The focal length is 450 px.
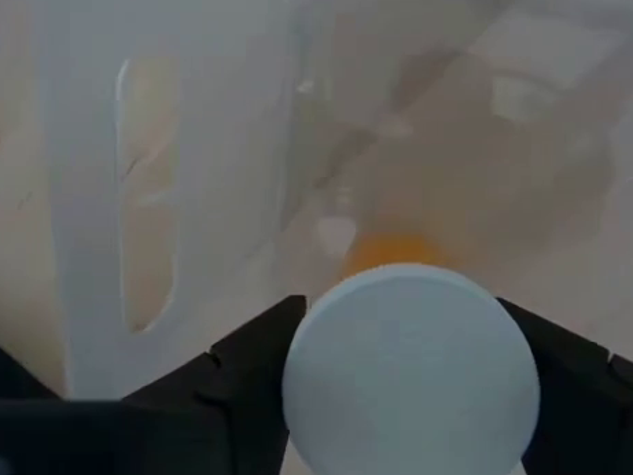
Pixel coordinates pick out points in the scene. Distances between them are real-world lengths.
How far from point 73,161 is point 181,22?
6.5 cm

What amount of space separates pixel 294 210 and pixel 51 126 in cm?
9.1

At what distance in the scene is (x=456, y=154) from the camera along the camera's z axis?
13.8cm

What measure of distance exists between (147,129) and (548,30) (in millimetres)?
131

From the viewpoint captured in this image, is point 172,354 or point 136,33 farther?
point 172,354

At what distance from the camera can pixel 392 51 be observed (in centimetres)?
13.3

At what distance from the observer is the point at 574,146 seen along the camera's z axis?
0.129 metres

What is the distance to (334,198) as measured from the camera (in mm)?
152

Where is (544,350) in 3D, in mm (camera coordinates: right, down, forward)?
(39, 19, 72)

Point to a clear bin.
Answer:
(143,197)

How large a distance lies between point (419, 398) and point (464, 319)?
15 mm

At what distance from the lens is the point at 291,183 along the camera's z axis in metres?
0.153

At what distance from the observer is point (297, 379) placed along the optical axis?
74 millimetres

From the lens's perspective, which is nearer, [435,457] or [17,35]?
[435,457]

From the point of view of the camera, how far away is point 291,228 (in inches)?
6.25

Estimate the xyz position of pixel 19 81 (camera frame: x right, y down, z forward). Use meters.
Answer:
(-0.101, -0.053, 0.162)

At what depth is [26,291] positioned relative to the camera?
7.60 inches

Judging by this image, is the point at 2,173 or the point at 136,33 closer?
the point at 136,33

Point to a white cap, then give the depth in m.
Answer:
(411, 368), 0.071 m
